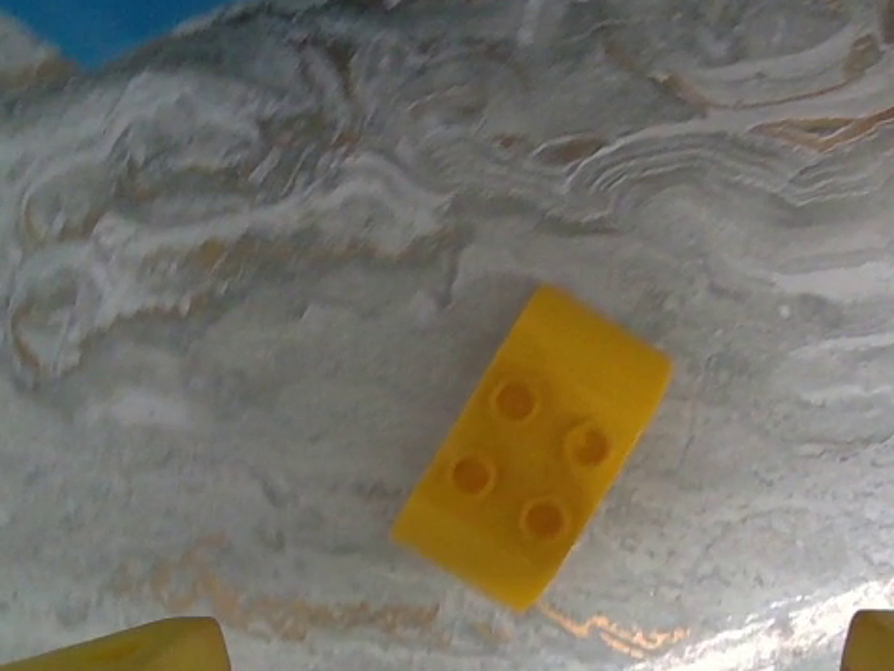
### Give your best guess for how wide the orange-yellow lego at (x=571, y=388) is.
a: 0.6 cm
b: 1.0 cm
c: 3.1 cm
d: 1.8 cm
c

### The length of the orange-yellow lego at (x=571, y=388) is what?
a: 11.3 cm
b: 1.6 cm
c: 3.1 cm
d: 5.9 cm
d

